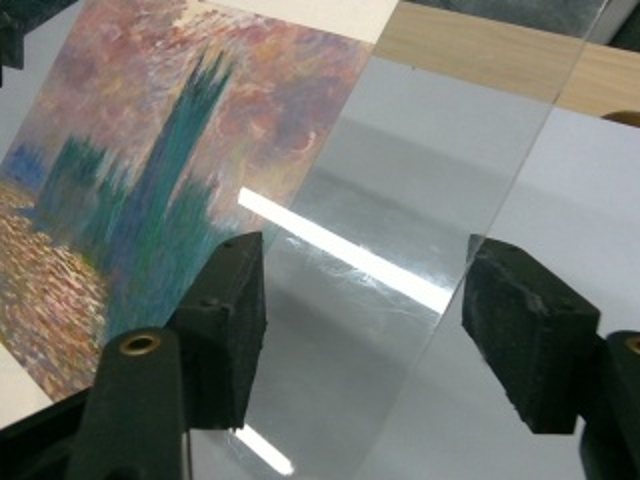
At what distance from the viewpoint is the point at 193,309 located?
7.1cm

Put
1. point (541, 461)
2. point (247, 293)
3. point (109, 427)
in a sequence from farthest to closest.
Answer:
1. point (541, 461)
2. point (247, 293)
3. point (109, 427)

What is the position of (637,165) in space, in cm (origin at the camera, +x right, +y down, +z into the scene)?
(17.5, -4.1, 23.5)

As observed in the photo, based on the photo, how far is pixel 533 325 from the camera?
71 mm

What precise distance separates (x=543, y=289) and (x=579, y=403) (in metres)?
0.020

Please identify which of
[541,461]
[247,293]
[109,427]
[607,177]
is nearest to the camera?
[109,427]

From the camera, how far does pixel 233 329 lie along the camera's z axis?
74 mm

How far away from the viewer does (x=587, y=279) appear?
0.209 meters

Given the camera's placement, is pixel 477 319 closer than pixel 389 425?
Yes

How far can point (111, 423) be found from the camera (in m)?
0.052

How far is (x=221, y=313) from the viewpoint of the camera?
0.232ft

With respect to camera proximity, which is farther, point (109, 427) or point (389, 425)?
point (389, 425)

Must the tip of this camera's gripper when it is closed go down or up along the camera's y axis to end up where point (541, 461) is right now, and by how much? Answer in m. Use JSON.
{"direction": "down", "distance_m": 0.083}

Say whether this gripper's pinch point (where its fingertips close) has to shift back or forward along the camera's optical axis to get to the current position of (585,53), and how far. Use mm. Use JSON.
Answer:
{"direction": "forward", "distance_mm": 204}

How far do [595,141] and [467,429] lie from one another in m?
0.181

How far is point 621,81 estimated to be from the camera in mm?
296

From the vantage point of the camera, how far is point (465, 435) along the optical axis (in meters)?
0.183

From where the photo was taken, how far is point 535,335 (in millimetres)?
71

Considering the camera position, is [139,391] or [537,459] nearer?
[139,391]

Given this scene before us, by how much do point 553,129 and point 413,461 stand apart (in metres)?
0.204

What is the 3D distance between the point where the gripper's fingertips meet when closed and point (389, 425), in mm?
111

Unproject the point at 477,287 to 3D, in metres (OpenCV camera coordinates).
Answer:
(0.034, 0.010, 0.093)

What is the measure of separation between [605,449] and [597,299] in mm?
165

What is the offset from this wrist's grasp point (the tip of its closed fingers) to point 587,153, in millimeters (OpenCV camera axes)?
(143, -56, 133)

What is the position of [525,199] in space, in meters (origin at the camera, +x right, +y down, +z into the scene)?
(0.114, -0.023, 0.238)

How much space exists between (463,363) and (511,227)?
8.0 cm
